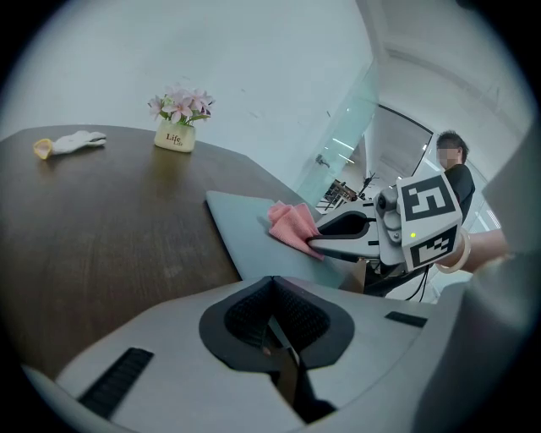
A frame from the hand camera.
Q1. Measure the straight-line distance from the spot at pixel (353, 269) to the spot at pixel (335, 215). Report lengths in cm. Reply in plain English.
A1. From the spot at pixel (353, 269) to the spot at pixel (335, 215) it is 16.9 centimetres.

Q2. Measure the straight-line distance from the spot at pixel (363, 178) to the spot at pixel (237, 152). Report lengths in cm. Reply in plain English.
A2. From the spot at pixel (363, 178) to the spot at pixel (237, 152) it is 397.4 centimetres.

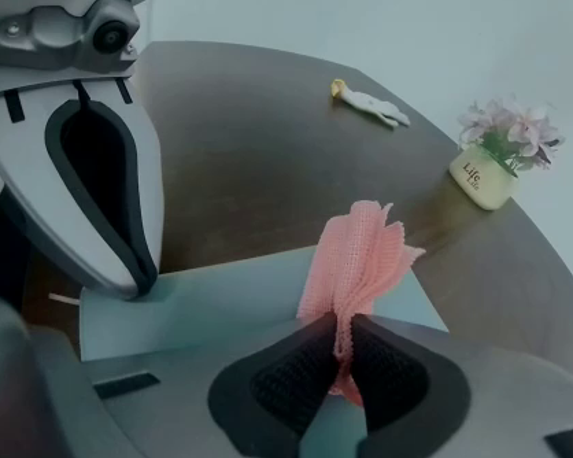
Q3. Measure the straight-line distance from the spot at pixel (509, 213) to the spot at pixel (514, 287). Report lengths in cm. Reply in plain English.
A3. From the spot at pixel (509, 213) to the spot at pixel (514, 287) it is 24.3 centimetres.

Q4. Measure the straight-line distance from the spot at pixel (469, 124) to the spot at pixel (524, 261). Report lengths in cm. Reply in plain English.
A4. From the spot at pixel (469, 124) to the spot at pixel (524, 261) it is 25.9 centimetres.

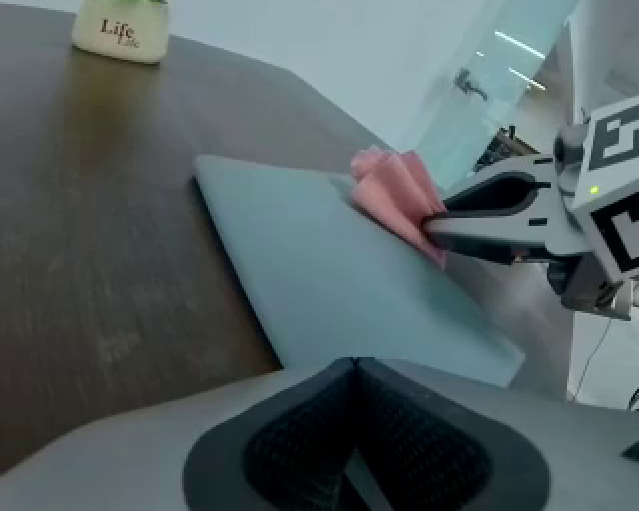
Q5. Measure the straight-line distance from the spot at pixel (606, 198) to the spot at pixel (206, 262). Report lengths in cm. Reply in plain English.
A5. From the spot at pixel (606, 198) to the spot at pixel (206, 262) it is 20.2 centimetres.

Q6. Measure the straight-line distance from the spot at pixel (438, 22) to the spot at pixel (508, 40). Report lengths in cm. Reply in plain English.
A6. From the spot at pixel (438, 22) to the spot at pixel (508, 40) it is 64.9 centimetres.

